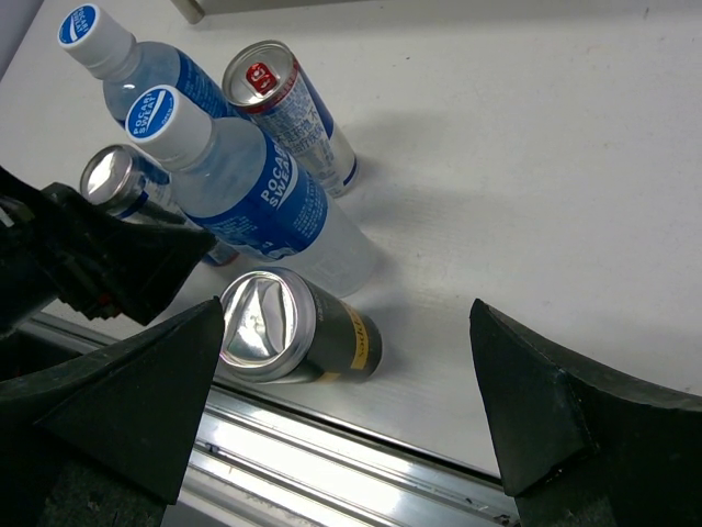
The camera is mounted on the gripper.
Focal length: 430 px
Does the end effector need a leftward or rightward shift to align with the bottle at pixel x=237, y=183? For the bottle at pixel x=237, y=183, it's left.
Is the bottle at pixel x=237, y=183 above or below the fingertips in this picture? In the picture, the bottle at pixel x=237, y=183 is above the fingertips.
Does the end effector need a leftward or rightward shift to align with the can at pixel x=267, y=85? For the can at pixel x=267, y=85, it's left.
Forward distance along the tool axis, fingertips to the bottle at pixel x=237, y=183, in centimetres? Approx. 7.9 cm.
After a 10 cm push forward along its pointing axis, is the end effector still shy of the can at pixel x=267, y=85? yes
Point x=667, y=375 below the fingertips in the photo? Yes.
